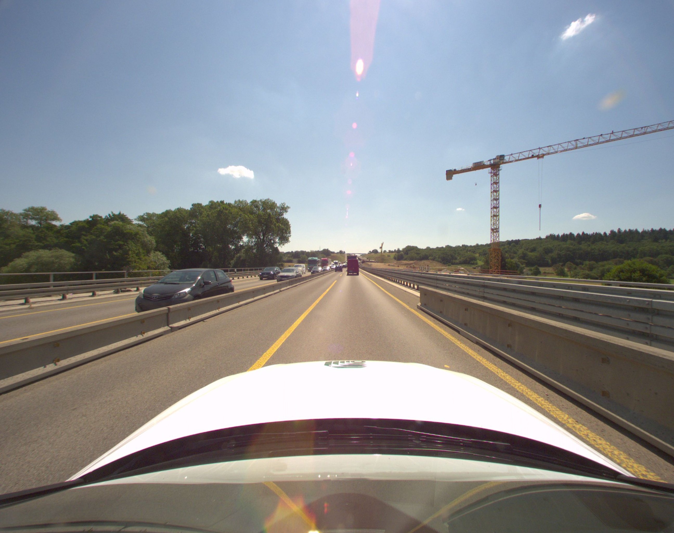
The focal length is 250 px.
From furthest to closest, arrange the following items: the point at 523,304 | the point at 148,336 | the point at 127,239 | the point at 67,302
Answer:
the point at 127,239
the point at 67,302
the point at 523,304
the point at 148,336

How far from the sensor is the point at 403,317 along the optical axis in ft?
24.7

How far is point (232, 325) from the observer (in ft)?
21.8

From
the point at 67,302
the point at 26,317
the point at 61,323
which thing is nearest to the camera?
the point at 61,323

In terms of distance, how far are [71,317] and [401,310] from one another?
35.1 feet

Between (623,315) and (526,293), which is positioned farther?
(526,293)

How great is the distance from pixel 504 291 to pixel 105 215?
289 ft

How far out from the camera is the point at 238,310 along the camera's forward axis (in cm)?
904

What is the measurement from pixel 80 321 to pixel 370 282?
18678 mm

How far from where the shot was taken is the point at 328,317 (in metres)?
7.60

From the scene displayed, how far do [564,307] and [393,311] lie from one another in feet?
15.1

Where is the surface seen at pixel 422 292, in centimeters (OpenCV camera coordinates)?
(287, 98, 899)

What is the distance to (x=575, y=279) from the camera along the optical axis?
18.6 ft

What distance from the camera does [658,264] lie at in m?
35.7

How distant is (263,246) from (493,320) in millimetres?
75352

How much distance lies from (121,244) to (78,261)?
24.4 feet

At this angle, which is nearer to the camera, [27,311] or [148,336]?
[148,336]

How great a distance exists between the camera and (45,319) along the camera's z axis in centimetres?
764

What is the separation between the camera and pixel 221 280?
33.1 feet

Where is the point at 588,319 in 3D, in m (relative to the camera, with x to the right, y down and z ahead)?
(4.06, 0.89, 4.15)

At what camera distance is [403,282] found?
19.5 metres

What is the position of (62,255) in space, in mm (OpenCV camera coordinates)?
(-55281, -1858, 49870)

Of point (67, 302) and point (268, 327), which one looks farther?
point (67, 302)
